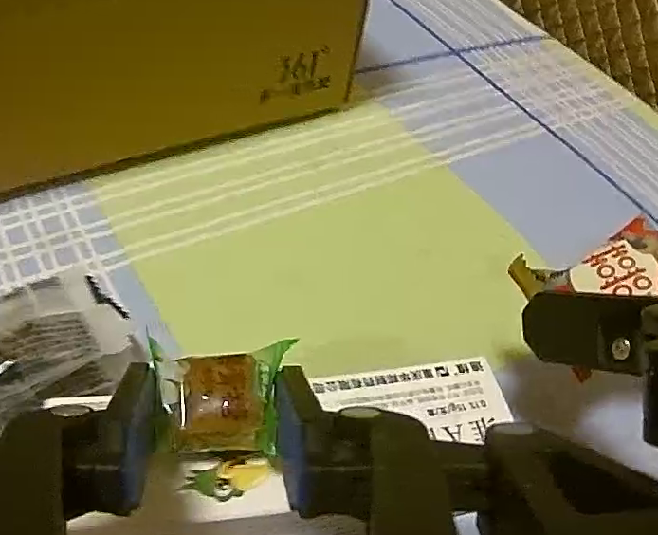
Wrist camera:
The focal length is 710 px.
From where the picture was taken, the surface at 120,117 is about 260 mm away.
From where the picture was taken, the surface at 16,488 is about 76 mm away.
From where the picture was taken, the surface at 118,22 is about 228 mm away.
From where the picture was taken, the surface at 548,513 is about 76 mm away.
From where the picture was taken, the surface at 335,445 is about 106 mm away.
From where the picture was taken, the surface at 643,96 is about 779 mm away.
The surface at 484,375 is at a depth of 201 mm.
